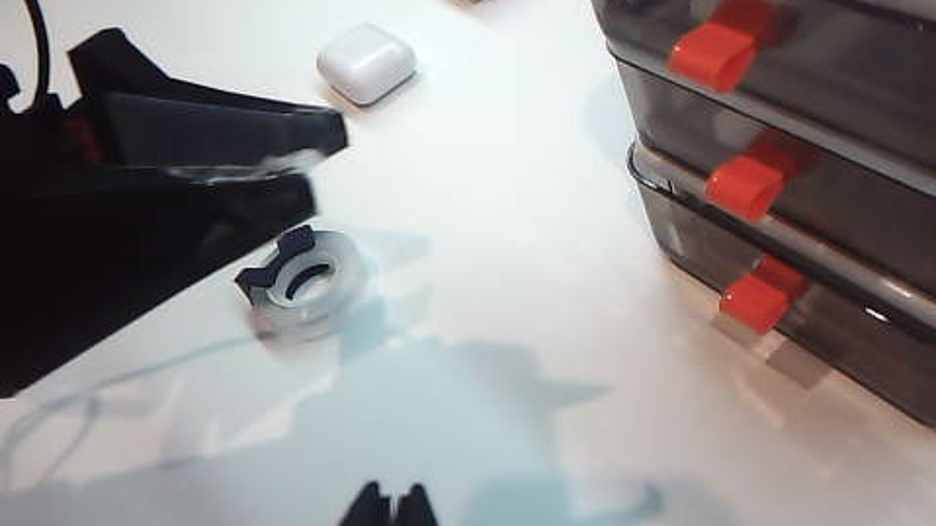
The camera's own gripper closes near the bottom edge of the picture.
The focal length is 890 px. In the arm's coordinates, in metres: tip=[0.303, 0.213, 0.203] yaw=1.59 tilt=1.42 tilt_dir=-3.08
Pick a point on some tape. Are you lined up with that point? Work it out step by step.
Tape: pixel (307, 280)
Where the gripper would land if it went straight down: below the picture
Offset right in the picture ≈ -0.124 m
Offset up in the picture ≈ 0.218 m
Picture right, in the arm's axes = (cos(yaw), sin(yaw)) = (cos(1.59), sin(1.59)) = (-0.019, 1.000)
Picture up, in the arm's axes = (-sin(yaw), cos(yaw)) = (-1.000, -0.019)
Move = offset right × picture right + offset up × picture up = -0.124 × (-0.019, 1.000) + 0.218 × (-1.000, -0.019) = (-0.216, -0.128) m
New position = tip + move = (0.303, 0.213) + (-0.216, -0.128) = (0.087, 0.085) m
Length of the move = √((-0.216)² + (-0.128)²) = 0.251 m
Lined up (within 0.02 m)? 0.251 ≥ 0.02, so no
